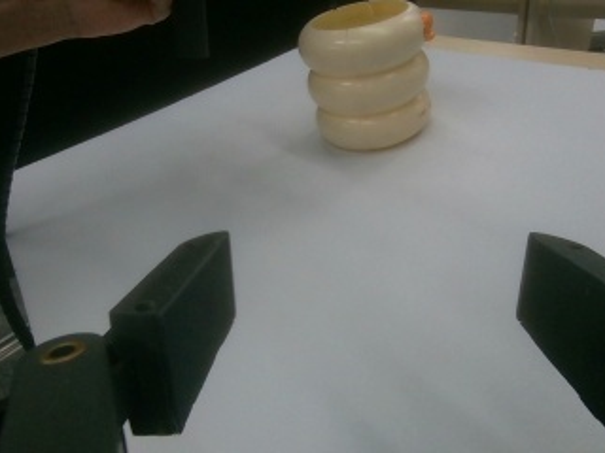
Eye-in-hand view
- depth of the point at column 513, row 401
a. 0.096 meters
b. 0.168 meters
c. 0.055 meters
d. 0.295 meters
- b
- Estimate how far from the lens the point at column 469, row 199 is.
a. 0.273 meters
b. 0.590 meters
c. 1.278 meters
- a
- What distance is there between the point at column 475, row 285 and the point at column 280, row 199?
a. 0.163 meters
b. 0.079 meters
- a
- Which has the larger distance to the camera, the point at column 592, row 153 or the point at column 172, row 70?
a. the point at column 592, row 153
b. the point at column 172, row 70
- b
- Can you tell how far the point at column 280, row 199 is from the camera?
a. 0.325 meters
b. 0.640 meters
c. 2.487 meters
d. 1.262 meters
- a
